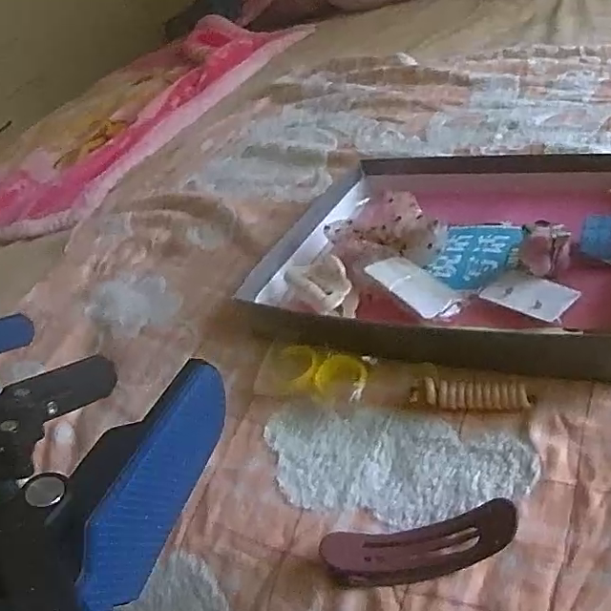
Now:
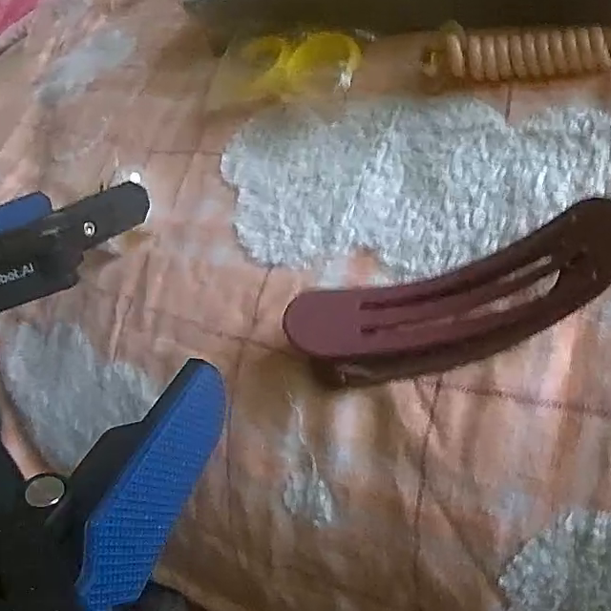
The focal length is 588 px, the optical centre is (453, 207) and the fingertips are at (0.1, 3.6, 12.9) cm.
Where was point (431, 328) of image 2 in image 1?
[404, 561]
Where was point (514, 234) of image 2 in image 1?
[456, 511]
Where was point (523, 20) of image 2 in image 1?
[476, 366]
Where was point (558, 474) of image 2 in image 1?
out of view
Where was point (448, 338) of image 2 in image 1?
[413, 566]
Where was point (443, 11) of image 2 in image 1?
[425, 355]
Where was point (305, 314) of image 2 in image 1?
[331, 546]
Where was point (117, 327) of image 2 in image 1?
[183, 528]
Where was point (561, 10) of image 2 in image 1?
[501, 365]
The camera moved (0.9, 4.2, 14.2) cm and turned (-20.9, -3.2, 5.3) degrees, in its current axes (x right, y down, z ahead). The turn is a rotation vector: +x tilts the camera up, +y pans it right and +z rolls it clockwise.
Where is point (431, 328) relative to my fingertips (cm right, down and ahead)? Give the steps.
Same point in image 1: (404, 561)
Lens distortion: too large to triangulate
Depth by eye ≈ 17.1 cm
Right of the camera = (x - centre x) · depth / focal length = (431 - 453) · 17.1 / 588 = -0.6 cm
Down from the camera = (y - centre y) · depth / focal length = (328 - 207) · 17.1 / 588 = 3.5 cm
Offset = (right, down, depth) - fingertips = (-0.6, 3.5, 17.1) - (0.1, 3.6, 12.9) = (-0.7, -0.1, 4.2) cm
Between the fingers? no
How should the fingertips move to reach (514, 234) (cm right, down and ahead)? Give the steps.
Same point in image 1: (456, 511)
Lens distortion: too large to triangulate
Depth by eye ≈ 19.1 cm
Right of the camera = (x - centre x) · depth / focal length = (514 - 453) · 19.1 / 588 = 2.0 cm
Down from the camera = (y - centre y) · depth / focal length = (234 - 207) · 19.1 / 588 = 0.9 cm
Offset = (right, down, depth) - fingertips = (2.0, 0.9, 19.1) - (0.1, 3.6, 12.9) = (1.9, -2.7, 6.2) cm
Between the fingers? no
